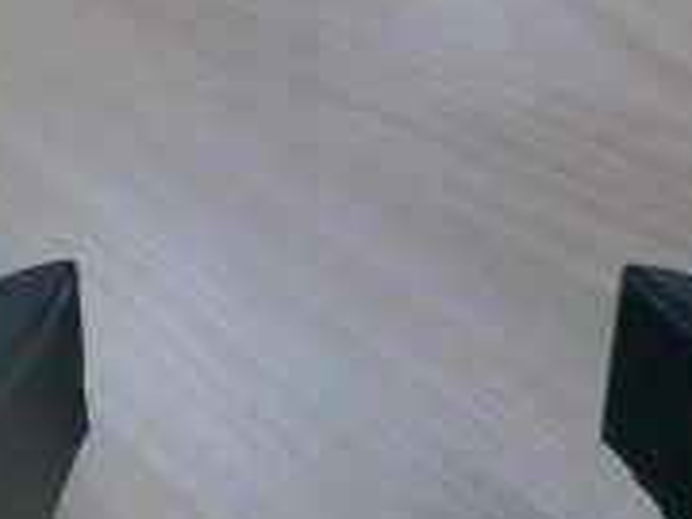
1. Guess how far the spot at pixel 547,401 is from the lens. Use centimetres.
15.3 cm
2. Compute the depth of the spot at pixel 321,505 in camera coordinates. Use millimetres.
145 mm
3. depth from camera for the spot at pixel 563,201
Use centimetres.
17.8 cm
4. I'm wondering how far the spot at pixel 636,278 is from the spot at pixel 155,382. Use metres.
0.099 m
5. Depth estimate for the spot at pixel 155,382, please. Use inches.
6.4 in
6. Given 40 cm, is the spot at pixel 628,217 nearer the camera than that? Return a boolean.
true
